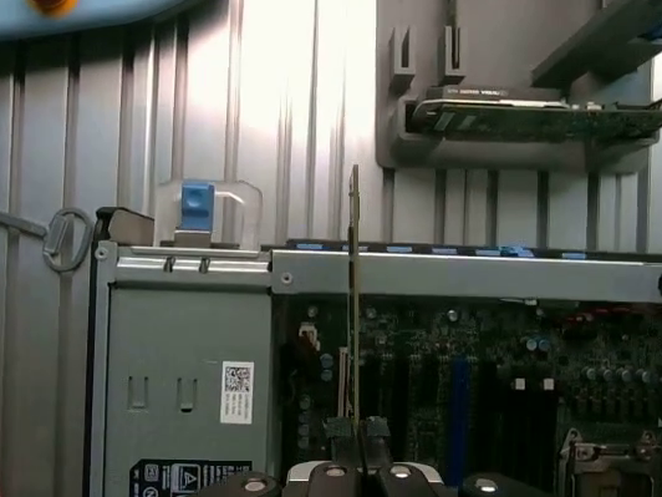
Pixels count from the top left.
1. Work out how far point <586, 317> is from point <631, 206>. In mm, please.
102 mm.
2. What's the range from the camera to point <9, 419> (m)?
0.352 m.
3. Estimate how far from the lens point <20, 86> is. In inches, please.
14.4 in.
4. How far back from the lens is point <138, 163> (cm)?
36.4 cm.
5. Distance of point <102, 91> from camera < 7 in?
No.
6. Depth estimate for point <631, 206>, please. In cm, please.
38.0 cm.
